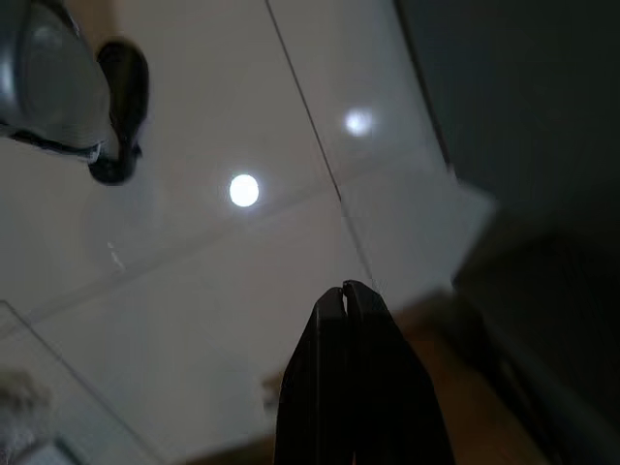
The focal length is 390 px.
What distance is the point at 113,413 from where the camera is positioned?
2.512ft

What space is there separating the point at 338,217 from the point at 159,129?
327mm

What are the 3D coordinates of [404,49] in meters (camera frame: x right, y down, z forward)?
(0.148, -0.280, 0.616)

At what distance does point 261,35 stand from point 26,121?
0.396m

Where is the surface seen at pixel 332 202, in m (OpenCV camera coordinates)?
(0.039, -0.044, 0.689)

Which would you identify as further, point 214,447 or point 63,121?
point 214,447

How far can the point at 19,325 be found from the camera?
2.164 feet

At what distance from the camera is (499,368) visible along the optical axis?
2.532 ft

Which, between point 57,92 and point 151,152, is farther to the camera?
point 151,152

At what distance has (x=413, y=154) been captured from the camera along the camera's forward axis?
26.95 inches

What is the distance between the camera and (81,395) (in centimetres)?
73.4

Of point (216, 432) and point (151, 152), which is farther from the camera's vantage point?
point (216, 432)

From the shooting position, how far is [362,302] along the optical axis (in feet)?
0.287

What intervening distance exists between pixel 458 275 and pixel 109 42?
0.741 meters

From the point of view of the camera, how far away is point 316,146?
0.647m

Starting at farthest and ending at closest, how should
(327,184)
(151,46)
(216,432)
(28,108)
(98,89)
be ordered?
1. (216,432)
2. (327,184)
3. (151,46)
4. (98,89)
5. (28,108)

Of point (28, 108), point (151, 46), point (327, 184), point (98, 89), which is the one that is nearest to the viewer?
point (28, 108)

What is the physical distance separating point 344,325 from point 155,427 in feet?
2.890

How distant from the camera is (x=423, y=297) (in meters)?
0.819

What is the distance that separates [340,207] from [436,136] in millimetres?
206

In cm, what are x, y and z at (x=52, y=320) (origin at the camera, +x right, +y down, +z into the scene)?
(-43.9, 15.7, 66.7)

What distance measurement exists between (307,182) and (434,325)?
1.422 ft

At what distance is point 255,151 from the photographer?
0.632 m
